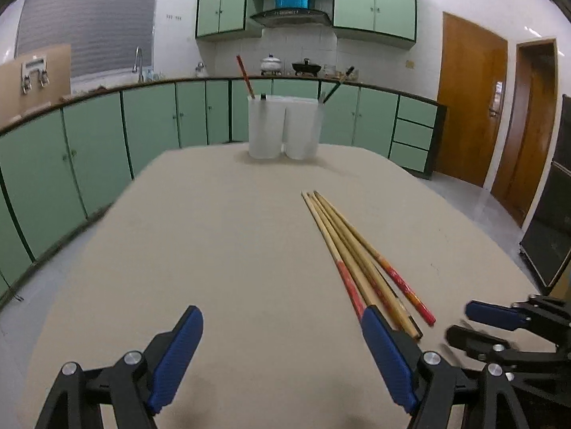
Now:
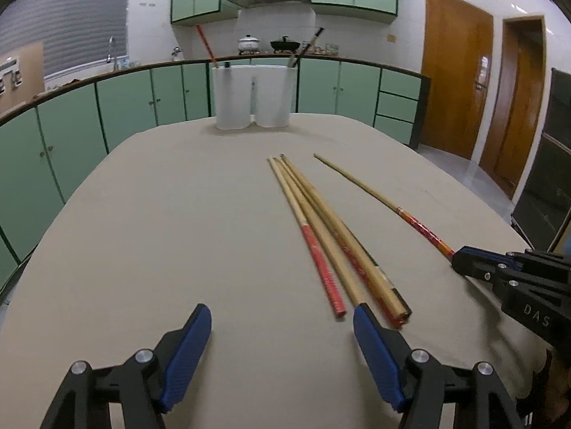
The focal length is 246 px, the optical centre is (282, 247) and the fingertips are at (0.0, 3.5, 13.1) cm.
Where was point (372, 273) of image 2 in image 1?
[393, 302]
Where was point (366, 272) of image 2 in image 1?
[388, 301]
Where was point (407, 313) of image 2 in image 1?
[419, 336]
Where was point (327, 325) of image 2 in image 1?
[347, 344]
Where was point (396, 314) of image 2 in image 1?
[412, 336]
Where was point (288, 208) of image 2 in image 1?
[325, 245]
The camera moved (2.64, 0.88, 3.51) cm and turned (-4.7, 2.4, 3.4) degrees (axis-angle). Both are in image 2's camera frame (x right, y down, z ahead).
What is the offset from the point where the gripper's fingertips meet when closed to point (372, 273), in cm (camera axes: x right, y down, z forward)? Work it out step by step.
In image 1: (393, 302)
Lens distortion: too large to triangulate
Depth by eye ~ 14.5 cm
Right of the camera ~ 5.6 cm
Down from the camera ~ 1.6 cm
Offset = (right, down, depth) - fingertips = (5.6, 1.6, 14.5) - (0.0, 3.5, 13.1) = (5.6, -1.9, 1.4) cm
Between the fingers? no
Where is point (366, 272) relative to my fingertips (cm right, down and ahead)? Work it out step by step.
In image 1: (388, 301)
Lens distortion: too large to triangulate
Depth by eye ~ 15.0 cm
Right of the camera ~ 5.3 cm
Down from the camera ~ 1.6 cm
Offset = (right, down, depth) - fingertips = (5.3, 1.6, 15.0) - (0.0, 3.5, 13.1) = (5.3, -1.9, 1.9) cm
Between the fingers? no
